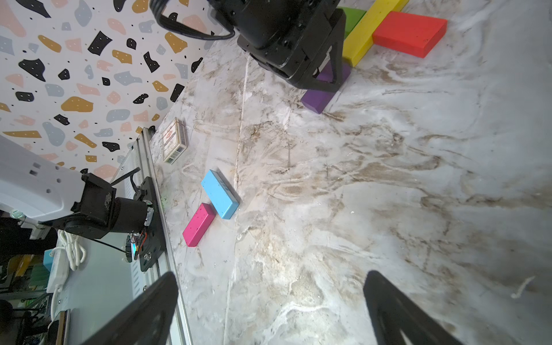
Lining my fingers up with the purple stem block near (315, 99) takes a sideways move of five centimetres to the right.
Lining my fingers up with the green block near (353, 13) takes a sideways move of ten centimetres to the right.
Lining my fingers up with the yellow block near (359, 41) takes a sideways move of ten centimetres to the right.
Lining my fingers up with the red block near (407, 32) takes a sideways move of fourteen centimetres to the right.
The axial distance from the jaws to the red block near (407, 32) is eighteen centimetres.
